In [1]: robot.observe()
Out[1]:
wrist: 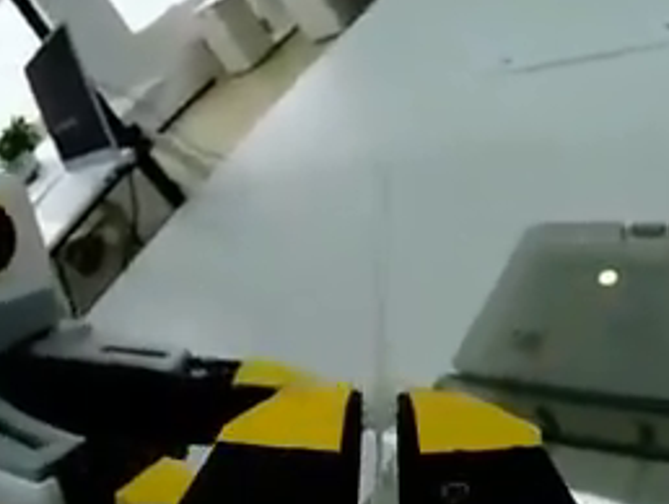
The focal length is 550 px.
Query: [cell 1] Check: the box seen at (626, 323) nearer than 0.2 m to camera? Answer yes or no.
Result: no
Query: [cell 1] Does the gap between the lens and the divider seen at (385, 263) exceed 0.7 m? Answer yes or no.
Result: no
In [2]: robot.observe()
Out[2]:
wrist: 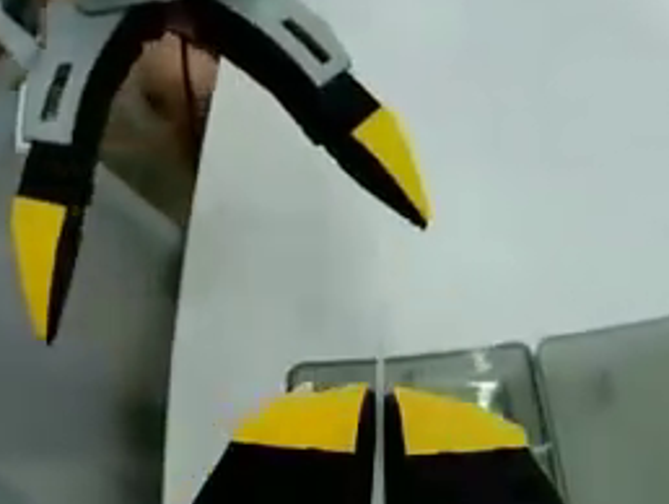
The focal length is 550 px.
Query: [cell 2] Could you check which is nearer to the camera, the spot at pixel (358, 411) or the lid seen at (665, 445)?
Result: the spot at pixel (358, 411)
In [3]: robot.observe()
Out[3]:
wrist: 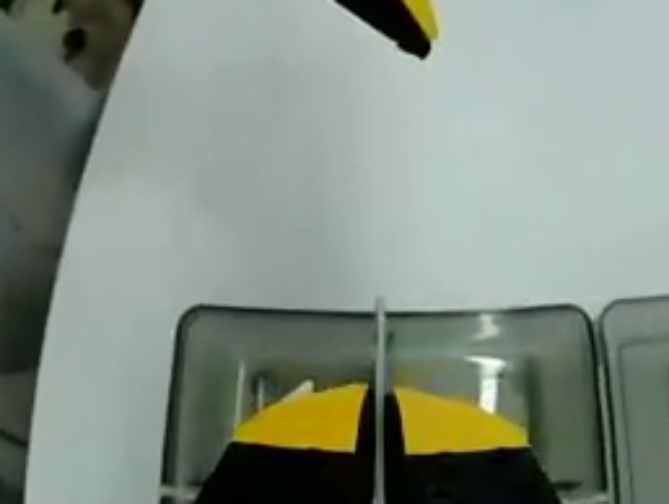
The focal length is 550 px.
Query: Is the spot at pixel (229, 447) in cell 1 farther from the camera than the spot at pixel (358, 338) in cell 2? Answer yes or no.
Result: no
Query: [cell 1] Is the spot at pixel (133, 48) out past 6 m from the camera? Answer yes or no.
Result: no
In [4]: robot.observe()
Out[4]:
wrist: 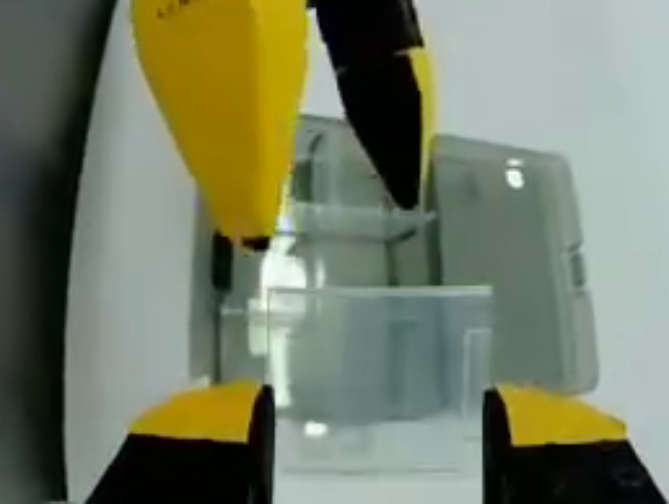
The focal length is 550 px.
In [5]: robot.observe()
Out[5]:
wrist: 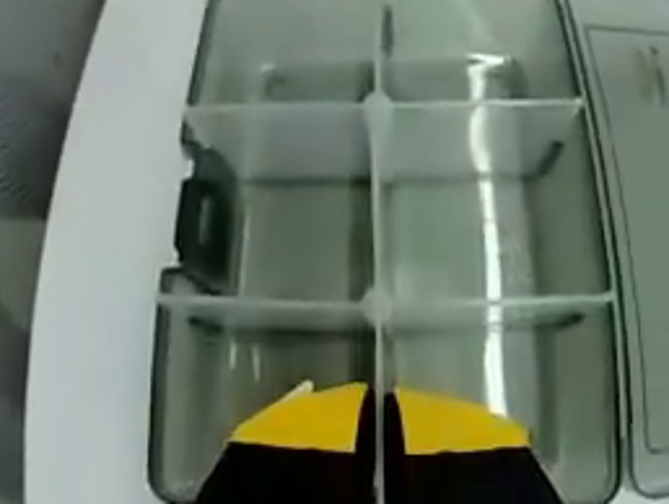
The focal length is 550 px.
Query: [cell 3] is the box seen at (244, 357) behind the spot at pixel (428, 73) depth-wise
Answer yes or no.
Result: no
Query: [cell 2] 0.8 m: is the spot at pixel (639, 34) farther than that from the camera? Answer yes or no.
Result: no
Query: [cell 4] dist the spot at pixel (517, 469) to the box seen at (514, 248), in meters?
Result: 0.269 m
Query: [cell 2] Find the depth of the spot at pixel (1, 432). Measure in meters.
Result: 0.234 m
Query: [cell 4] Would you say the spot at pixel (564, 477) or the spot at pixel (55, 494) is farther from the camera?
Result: the spot at pixel (55, 494)
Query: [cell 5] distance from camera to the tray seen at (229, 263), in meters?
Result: 0.182 m
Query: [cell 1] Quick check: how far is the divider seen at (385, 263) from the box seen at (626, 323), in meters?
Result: 0.230 m
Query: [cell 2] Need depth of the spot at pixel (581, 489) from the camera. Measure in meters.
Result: 0.219 m
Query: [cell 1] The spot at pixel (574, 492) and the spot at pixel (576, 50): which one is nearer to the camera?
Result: the spot at pixel (574, 492)
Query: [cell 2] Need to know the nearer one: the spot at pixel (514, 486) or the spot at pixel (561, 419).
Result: the spot at pixel (514, 486)
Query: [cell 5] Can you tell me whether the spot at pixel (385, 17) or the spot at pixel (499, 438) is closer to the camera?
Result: the spot at pixel (499, 438)
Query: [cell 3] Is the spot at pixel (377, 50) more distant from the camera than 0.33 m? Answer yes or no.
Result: no
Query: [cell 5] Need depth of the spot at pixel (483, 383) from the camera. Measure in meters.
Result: 0.164 m
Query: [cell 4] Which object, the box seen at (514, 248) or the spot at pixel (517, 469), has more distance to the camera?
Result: the box seen at (514, 248)
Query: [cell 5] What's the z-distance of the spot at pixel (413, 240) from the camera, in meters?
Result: 0.179 m
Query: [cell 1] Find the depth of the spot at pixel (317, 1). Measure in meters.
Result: 3.680 m
